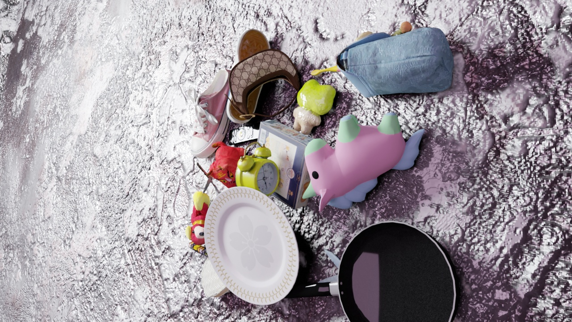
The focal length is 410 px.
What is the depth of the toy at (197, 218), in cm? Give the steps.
Opposite edges: (201, 191), (194, 243)
Physical size parallel to the image plane ≈ 12.7 cm
Size in pixels = √((201 − 194)² + (243 − 191)²) = 52 px
Depth = focal length × physical size / size in pixels = 410 × 12.7 / 52 = 100.1 cm
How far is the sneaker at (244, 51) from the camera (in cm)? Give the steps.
Opposite edges: (256, 29), (238, 123)
Physical size parallel to the image plane ≈ 23.2 cm
Size in pixels = √((256 − 238)² + (123 − 29)²) = 96 px
Depth = focal length × physical size / size in pixels = 410 × 23.2 / 96 = 99.1 cm
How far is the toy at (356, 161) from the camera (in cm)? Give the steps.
Opposite edges: (319, 202), (424, 129)
Physical size parallel to the image plane ≈ 23.0 cm
Size in pixels = √((424 − 319)² + (202 − 129)²) = 128 px
Depth = focal length × physical size / size in pixels = 410 × 23.0 / 128 = 73.7 cm
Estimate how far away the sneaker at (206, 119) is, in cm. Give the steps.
Opposite edges: (228, 70), (195, 156)
Physical size parallel to the image plane ≈ 23.2 cm
Size in pixels = √((228 − 195)² + (156 − 70)²) = 92 px
Depth = focal length × physical size / size in pixels = 410 × 23.2 / 92 = 103.4 cm
